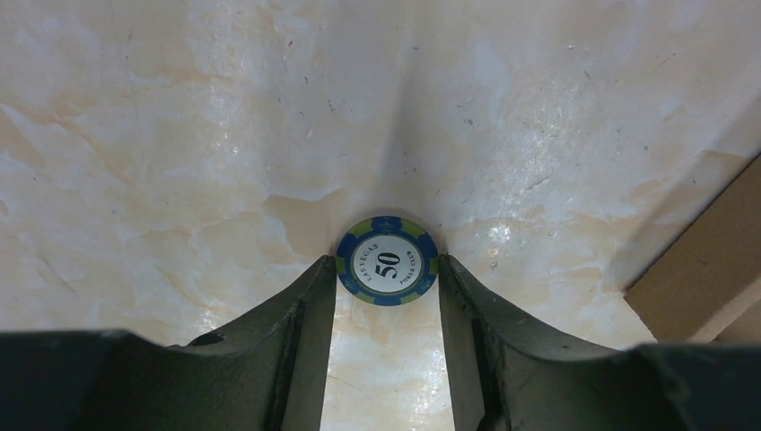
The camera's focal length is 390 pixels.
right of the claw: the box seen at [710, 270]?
Yes
